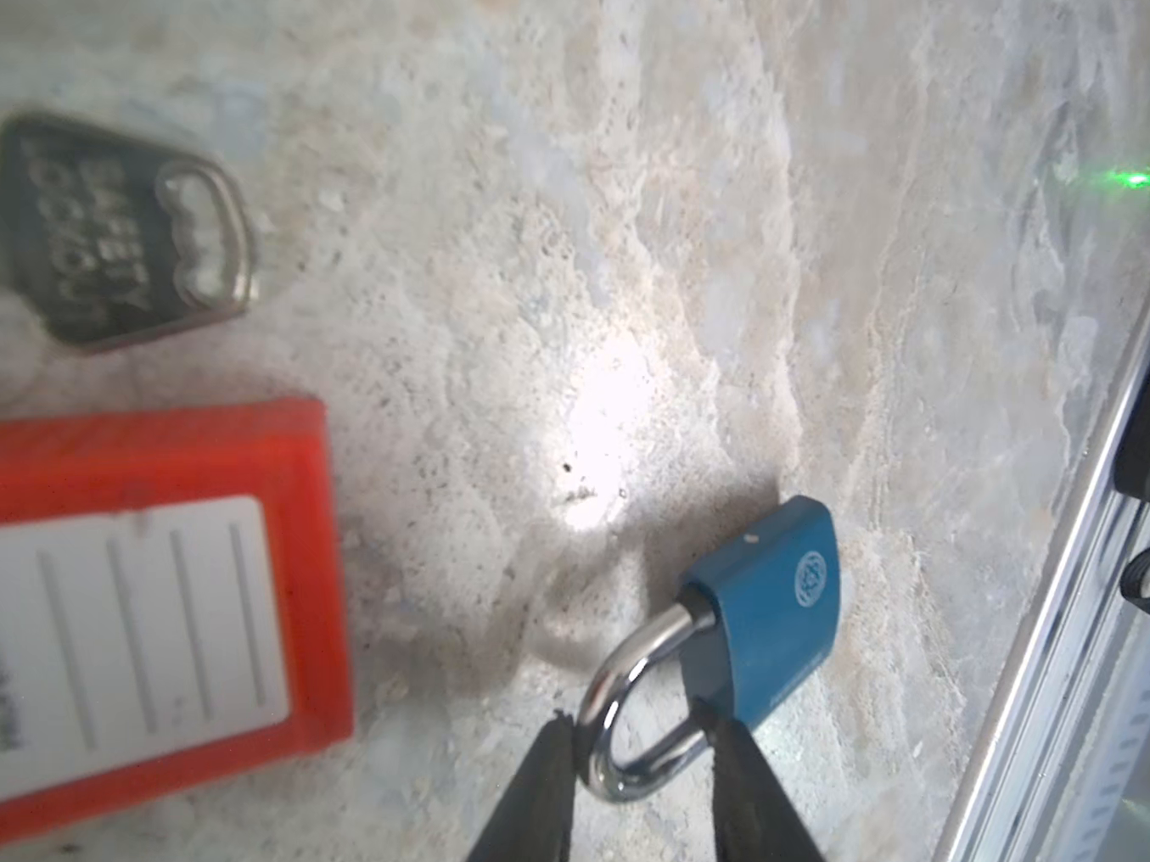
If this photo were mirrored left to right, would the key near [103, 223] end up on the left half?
no
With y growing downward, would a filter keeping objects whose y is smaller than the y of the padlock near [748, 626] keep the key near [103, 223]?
yes
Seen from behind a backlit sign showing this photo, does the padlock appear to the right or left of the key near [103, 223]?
left
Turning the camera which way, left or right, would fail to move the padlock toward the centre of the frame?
left
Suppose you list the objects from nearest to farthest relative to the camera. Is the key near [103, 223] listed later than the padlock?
no
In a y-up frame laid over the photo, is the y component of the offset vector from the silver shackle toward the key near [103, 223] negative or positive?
positive
